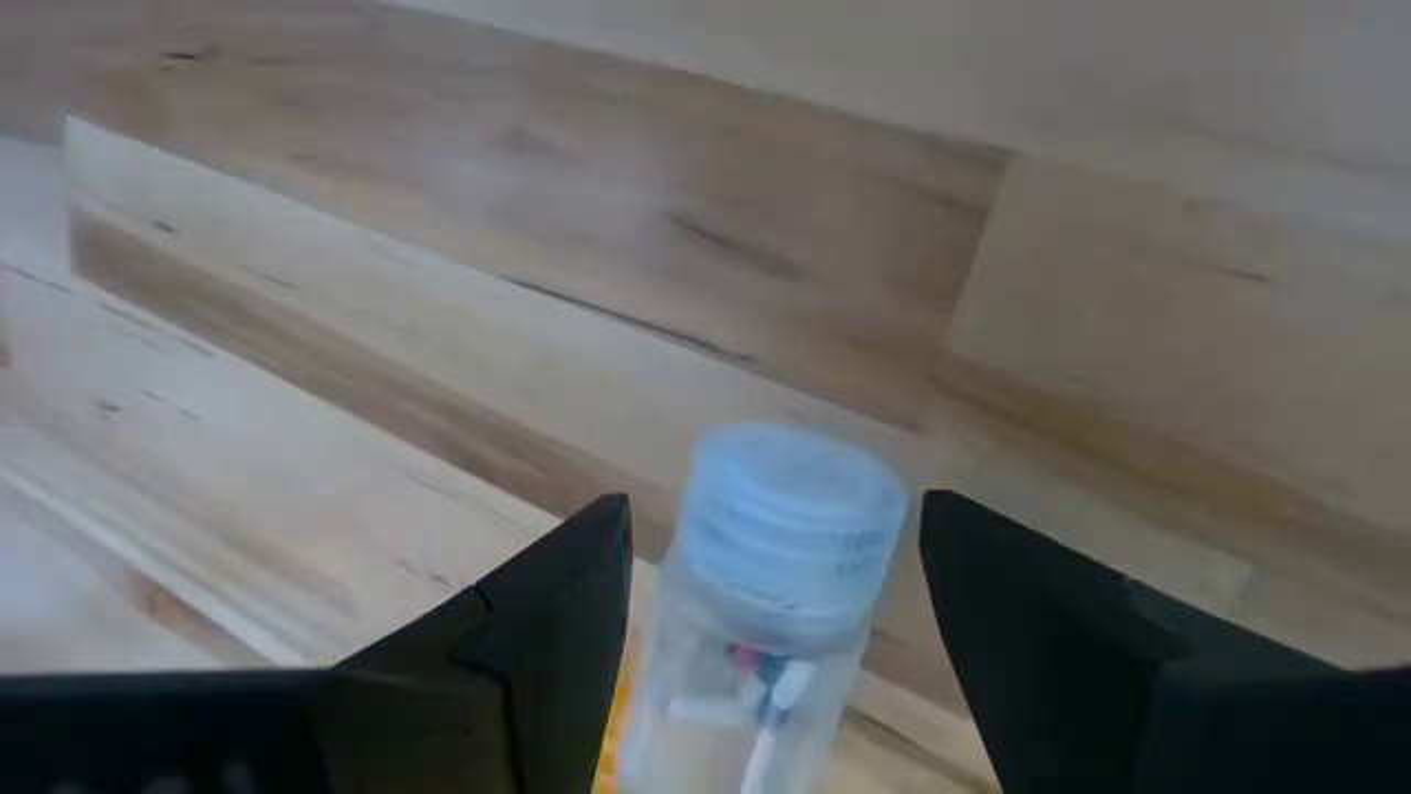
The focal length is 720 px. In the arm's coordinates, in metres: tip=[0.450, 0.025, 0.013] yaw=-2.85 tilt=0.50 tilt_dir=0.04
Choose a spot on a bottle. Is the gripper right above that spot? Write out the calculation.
Bottle: at (796, 503)
Going straight down, the gripper lands at: (805, 502)
Offset right in the image ≈ -0.001 m
Offset up in the image ≈ -0.001 m
Image right, in the arm's axes = (cos(yaw), sin(yaw)) = (cos(-2.85), sin(-2.85)) = (-0.958, -0.287)
Image up, in the arm's axes = (-sin(yaw), cos(yaw)) = (0.287, -0.958)
Move = offset right · image right + offset up · image up = -0.001 · (-0.958, -0.287) + (-0.001) · (0.287, -0.958) = (0.001, 0.001) m
Target = tip + move = (0.450, 0.025) + (0.001, 0.001) = (0.451, 0.026) m
Distance to move = √(0.001² + 0.001²) = 0.001 m
Lined up (within 0.02 m)? 0.001 < 0.02, so yes
